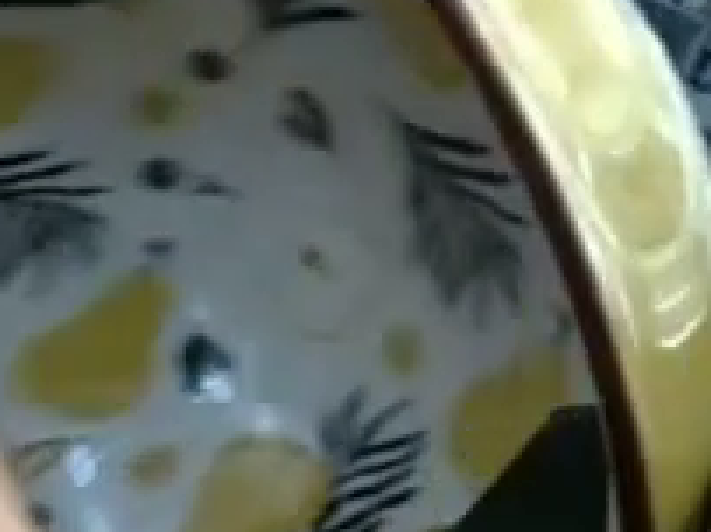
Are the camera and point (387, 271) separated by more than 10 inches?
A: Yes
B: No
B
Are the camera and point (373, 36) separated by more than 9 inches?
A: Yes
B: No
B
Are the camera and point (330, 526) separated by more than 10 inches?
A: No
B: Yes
A
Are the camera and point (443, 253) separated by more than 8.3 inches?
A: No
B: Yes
A
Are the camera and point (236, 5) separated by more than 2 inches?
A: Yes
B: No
A
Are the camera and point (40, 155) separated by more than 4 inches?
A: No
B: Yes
B
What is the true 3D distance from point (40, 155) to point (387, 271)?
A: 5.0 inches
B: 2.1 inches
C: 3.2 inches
B
